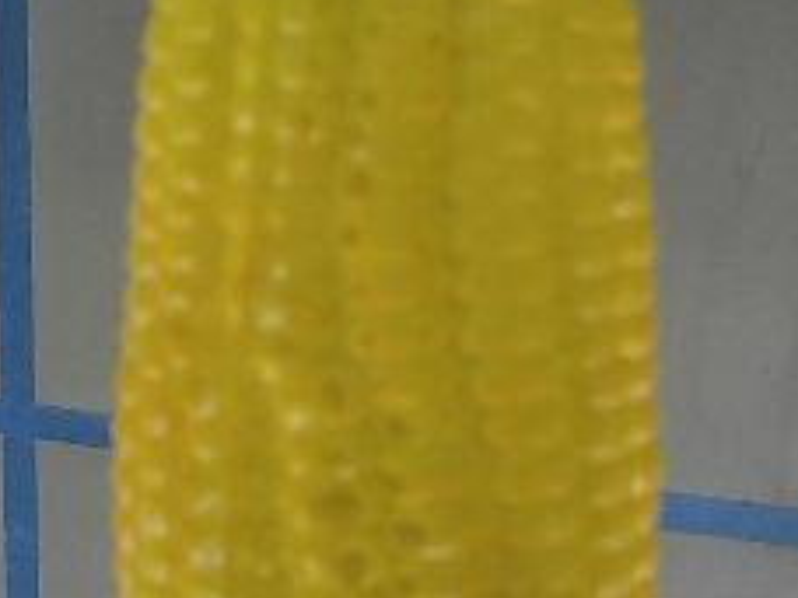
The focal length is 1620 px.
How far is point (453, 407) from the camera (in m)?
0.127
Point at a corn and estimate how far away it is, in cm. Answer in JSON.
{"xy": [390, 477], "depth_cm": 12.7}
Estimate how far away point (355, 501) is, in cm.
12.7
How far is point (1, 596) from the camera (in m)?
0.441
